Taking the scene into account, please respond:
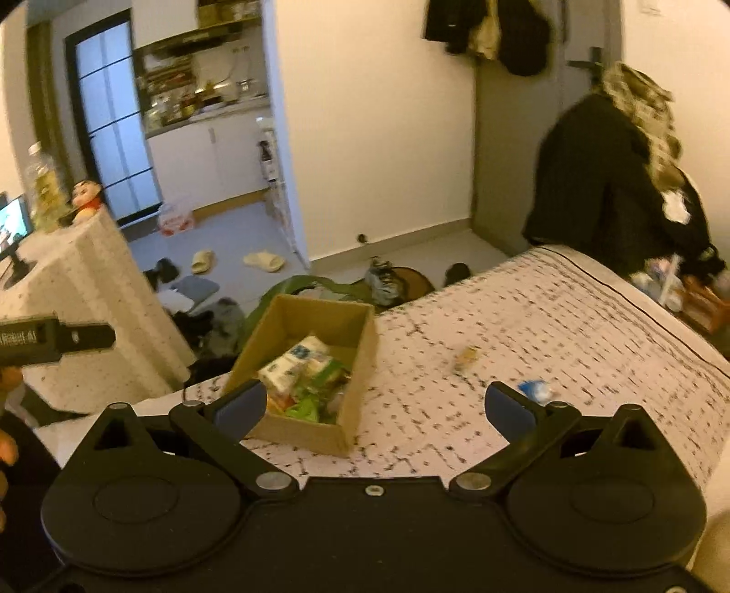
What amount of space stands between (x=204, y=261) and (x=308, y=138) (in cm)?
87.6

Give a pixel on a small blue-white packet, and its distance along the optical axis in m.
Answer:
(536,390), 0.406 m

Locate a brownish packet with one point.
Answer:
(466, 357)

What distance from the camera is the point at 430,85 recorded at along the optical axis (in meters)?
1.273

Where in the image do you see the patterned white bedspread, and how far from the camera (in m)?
(548,328), 0.522 m

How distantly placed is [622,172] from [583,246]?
0.201 meters

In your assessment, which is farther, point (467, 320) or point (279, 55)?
point (279, 55)

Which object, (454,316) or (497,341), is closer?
(497,341)

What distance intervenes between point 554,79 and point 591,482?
1416 mm

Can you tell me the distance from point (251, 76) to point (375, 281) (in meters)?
2.173

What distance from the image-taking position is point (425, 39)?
1.129m

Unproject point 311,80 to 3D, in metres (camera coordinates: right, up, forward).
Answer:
(-0.236, 0.824, 1.073)

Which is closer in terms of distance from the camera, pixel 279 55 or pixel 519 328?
pixel 519 328

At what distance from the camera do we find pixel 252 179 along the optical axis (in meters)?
2.278

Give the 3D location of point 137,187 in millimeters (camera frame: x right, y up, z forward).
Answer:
(-2006, 953, 2255)

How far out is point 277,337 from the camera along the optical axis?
1.664ft

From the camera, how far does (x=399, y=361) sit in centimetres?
51.4

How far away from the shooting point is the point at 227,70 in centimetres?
208.4

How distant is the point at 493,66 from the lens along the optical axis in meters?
1.198

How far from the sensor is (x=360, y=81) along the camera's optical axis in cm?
115.0
